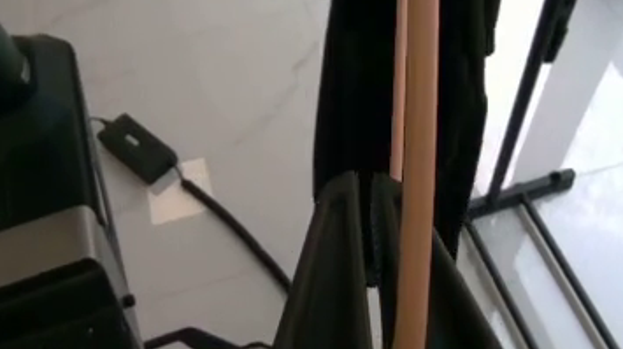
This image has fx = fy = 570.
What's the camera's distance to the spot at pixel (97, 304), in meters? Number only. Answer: 0.403
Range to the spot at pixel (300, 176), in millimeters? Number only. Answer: 1428
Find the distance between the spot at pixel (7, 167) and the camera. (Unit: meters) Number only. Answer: 0.442
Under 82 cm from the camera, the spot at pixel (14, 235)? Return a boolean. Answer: true
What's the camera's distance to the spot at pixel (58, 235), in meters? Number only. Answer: 0.409
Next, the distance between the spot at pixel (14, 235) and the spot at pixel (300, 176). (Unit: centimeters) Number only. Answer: 103.6
